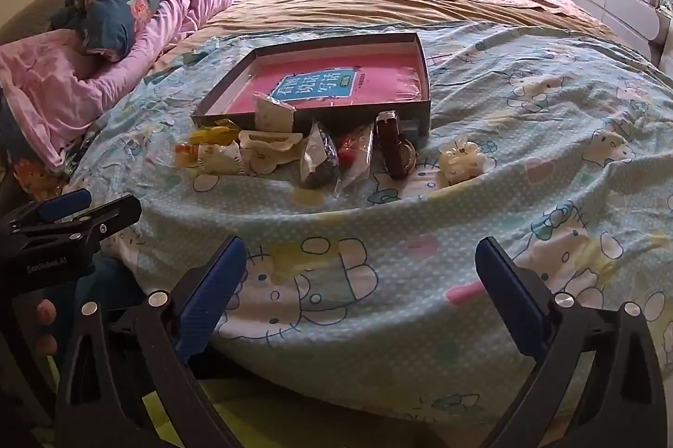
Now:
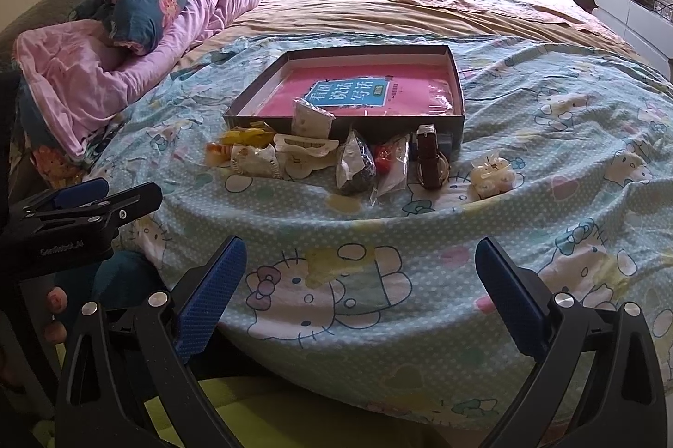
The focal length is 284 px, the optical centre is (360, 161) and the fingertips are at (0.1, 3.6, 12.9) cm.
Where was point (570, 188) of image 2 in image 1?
[546, 170]
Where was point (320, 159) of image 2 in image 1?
[284, 153]
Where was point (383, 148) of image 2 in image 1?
[347, 138]
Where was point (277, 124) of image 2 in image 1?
[241, 121]
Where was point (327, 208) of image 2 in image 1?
[291, 203]
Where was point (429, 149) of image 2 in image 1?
[389, 135]
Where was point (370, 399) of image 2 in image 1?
[347, 397]
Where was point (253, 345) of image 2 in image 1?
[226, 345]
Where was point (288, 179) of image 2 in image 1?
[254, 175]
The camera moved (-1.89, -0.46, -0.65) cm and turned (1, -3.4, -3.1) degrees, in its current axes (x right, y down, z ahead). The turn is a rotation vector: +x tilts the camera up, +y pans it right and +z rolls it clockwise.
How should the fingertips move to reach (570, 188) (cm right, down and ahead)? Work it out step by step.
In image 1: (546, 170)
Lens distortion: too large to triangulate
Depth ≈ 22.6 cm
Right of the camera ≈ 21.0 cm
Down from the camera ≈ 2.7 cm
From the fingertips = (right, down, depth) - fingertips = (21.0, 2.7, 22.6) - (0.1, 3.6, 12.9) = (20.9, -0.9, 9.7) cm
If I closed now, would that point be between the fingertips? no
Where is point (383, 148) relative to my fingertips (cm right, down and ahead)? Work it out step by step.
In image 1: (347, 138)
Lens distortion: small
Without the rotation = (347, 138) rotated by (-1, 3.4, 3.1) degrees = (365, 143)
Parallax in x = 365 - 383 = -18 px
Pixels from centre = 365 - 360 = 5 px
Depth = (focal length * move right - pixels from centre * move ahead) / parallax = (284 * (-1.89) - 5 * (-0.65)) / (-18) = (-536.76 - (-3.25)) / (-18) = -533.51 / (-18) = 29.6 cm
Right of the camera = (x - centre x) * depth / focal length = (383 - 360) * 29.6 / 284 = 2.4 cm
Down from the camera = (y - centre y) * depth / focal length = (148 - 161) * 29.6 / 284 = -1.4 cm
From the fingertips = (right, down, depth) - fingertips = (2.4, -1.4, 29.6) - (0.1, 3.6, 12.9) = (2.3, -5.0, 16.7) cm
If I closed now, would that point be between the fingertips? no
